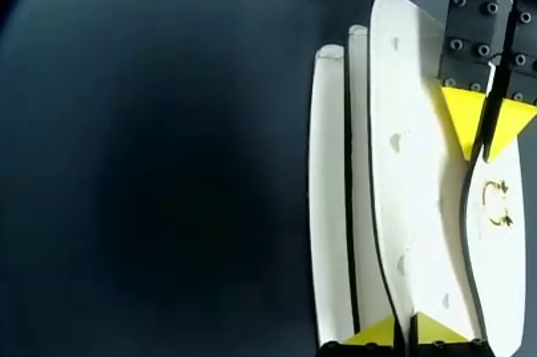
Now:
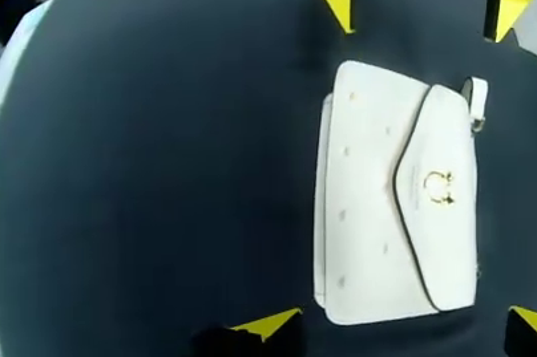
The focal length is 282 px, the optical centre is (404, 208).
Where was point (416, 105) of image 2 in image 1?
hidden
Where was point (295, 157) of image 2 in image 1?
[264, 145]
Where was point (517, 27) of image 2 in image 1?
hidden
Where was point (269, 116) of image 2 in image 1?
[220, 72]
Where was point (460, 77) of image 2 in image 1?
hidden
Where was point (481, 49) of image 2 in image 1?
hidden
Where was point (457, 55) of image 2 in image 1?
hidden
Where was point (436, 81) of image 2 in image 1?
hidden
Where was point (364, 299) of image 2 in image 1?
out of view
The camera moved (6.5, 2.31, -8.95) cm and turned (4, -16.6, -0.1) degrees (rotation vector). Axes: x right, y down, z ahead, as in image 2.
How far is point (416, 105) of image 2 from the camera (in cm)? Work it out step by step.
Same point in image 1: hidden, so can't triangulate
Depth by eye: about 22.4 cm
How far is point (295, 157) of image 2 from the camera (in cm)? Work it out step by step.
Same point in image 1: (264, 145)
Lens distortion: too large to triangulate
Depth by eye: about 23.4 cm
